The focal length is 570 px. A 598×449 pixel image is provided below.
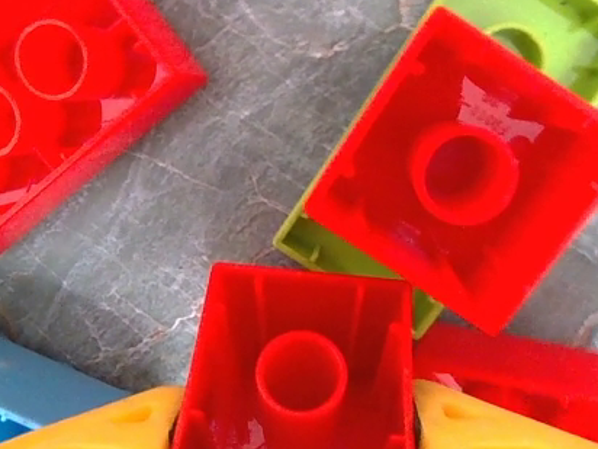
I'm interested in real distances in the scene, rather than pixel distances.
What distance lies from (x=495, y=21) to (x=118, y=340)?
10.0 cm

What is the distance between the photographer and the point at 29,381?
0.115 meters

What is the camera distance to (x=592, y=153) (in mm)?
73

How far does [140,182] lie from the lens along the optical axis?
117mm

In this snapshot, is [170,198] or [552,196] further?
[170,198]

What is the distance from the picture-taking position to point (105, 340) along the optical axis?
126mm

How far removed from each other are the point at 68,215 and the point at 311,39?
0.063 m

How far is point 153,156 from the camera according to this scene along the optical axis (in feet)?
0.378

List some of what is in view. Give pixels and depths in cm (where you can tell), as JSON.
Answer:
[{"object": "square red brick", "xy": [472, 166], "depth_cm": 7.7}, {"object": "lime green brick", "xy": [545, 0], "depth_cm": 9.4}, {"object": "small red brick", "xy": [293, 414]}, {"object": "grey tabletop", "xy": [261, 12], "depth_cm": 10.6}, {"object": "long red brick", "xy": [0, 100], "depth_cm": 9.5}]

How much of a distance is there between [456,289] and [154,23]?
67 millimetres

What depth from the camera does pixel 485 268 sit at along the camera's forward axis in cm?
8.1

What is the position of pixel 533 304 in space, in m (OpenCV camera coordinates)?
(0.047, 0.016, 0.113)

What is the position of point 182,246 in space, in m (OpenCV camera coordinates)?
(-0.024, 0.004, 0.119)

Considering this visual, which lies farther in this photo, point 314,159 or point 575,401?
point 314,159

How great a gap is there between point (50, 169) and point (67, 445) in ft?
0.167

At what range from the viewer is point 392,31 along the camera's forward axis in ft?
0.343

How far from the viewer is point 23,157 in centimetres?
10.6

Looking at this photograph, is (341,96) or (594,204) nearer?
(594,204)
